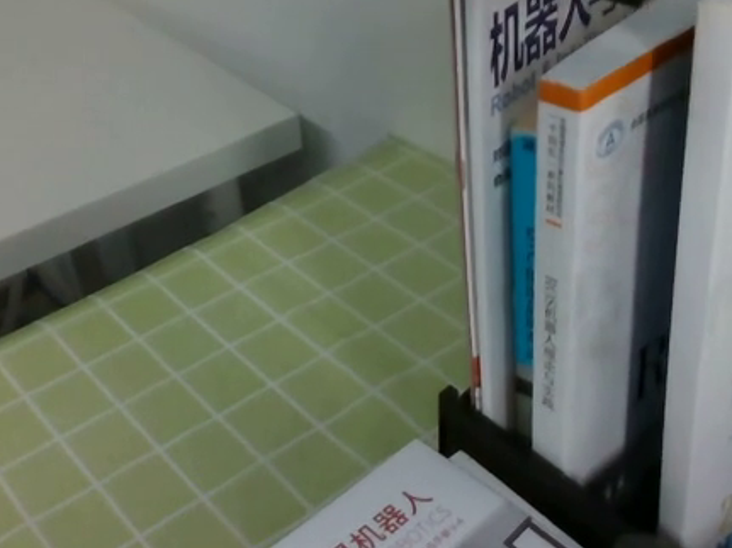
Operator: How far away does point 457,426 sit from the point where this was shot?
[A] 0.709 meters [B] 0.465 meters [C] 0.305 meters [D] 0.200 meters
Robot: B
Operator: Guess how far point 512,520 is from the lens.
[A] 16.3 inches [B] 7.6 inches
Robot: A
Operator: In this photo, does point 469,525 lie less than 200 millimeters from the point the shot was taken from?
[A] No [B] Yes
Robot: A
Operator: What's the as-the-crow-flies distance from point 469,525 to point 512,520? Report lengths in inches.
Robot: 0.7 inches.
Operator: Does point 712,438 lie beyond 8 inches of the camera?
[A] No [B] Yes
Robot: B
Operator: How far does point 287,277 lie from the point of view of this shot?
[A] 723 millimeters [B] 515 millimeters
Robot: A
